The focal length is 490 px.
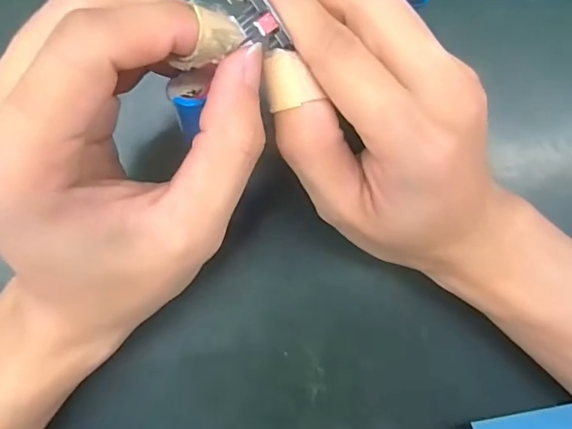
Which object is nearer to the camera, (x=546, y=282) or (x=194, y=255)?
(x=194, y=255)

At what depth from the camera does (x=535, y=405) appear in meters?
0.233

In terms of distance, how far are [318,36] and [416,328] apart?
158 mm

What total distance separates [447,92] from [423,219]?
4.2 cm

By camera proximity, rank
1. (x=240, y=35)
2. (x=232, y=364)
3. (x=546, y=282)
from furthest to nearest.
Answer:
(x=232, y=364), (x=546, y=282), (x=240, y=35)

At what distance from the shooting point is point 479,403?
239 millimetres

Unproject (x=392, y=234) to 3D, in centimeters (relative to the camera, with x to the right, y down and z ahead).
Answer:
(3.6, 0.6, 16.4)

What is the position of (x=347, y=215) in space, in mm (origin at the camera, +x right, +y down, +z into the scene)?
(21, -1, 161)

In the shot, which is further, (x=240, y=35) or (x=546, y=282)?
(x=546, y=282)

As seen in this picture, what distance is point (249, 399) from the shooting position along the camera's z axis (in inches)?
9.44

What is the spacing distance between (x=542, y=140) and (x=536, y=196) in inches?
1.14

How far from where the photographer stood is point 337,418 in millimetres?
242

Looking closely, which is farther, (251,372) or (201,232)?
(251,372)

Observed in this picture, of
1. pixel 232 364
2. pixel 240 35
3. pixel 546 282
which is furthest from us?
pixel 232 364

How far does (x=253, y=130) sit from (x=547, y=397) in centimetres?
19.2

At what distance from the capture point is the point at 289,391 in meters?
0.240

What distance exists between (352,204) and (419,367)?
12.1cm

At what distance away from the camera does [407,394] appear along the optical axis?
244 millimetres

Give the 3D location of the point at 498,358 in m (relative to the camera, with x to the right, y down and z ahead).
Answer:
(0.100, 0.066, 0.234)

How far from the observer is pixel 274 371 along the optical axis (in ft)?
0.784

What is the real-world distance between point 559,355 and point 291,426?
0.123 meters

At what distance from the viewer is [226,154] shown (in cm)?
13.7

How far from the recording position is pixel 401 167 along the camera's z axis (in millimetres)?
141
